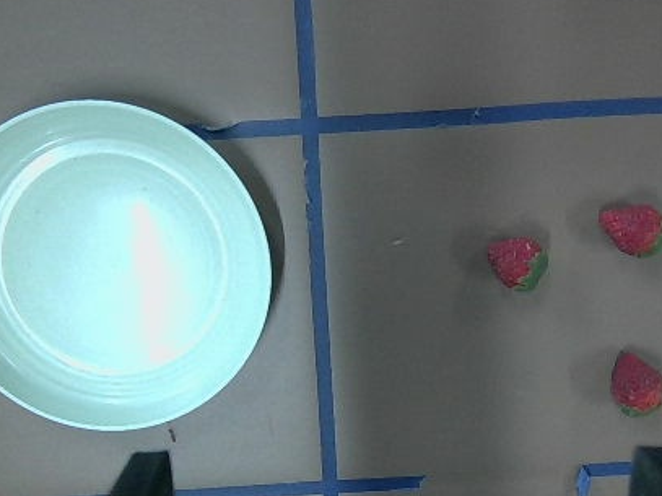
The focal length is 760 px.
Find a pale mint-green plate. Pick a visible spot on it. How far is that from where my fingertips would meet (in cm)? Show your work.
Where the fingertips would meet: pixel (399, 469), depth ≈ 15.9 cm
Pale mint-green plate: pixel (101, 264), depth ≈ 46.5 cm
Forward = object depth - fingertip depth = 46.5 - 15.9 = 30.6 cm
Right of the fingertips ≈ -16.0 cm
Down from the fingertips ≈ -5.1 cm
Straight-line distance = √(forward² + right² + down²) = √(30.6² + (-16.0)² + (-5.1)²) = 34.9 cm
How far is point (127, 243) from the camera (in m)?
0.462
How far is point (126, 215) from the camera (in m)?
0.458
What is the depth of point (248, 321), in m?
0.465
